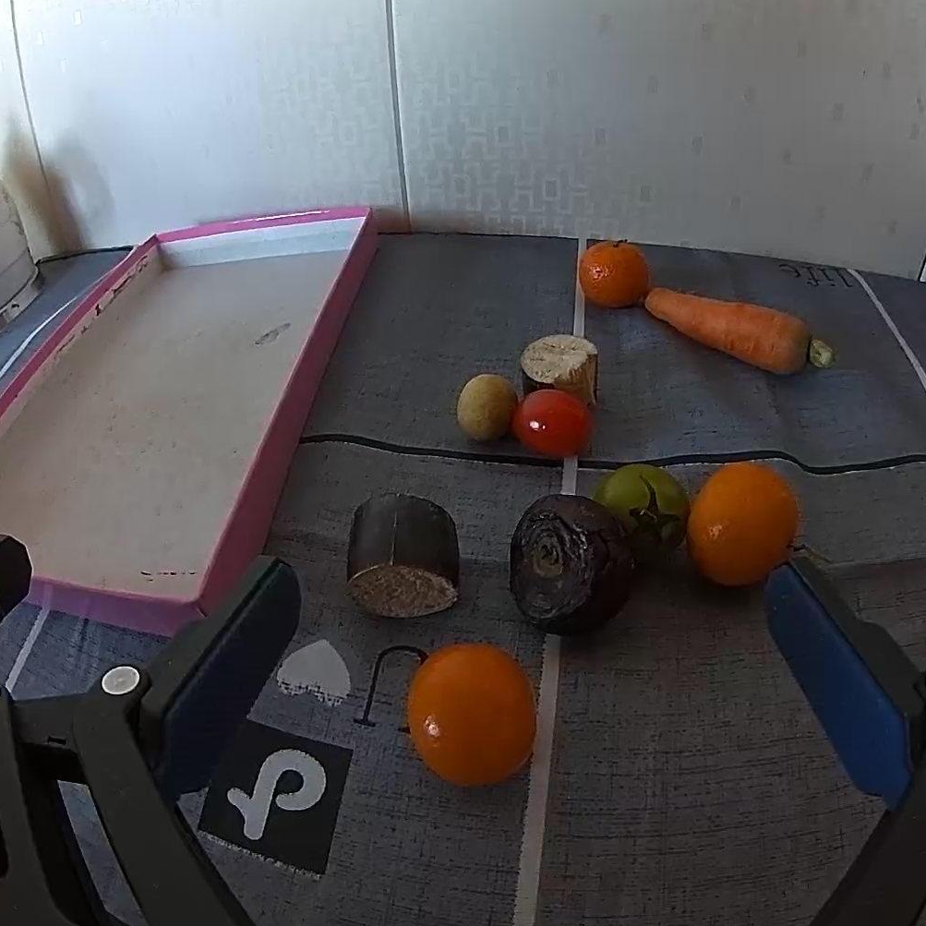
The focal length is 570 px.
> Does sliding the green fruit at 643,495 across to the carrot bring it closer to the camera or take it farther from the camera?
Farther.
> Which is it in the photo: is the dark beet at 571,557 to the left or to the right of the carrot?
Left.
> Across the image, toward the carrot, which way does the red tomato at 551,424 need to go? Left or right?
Right.
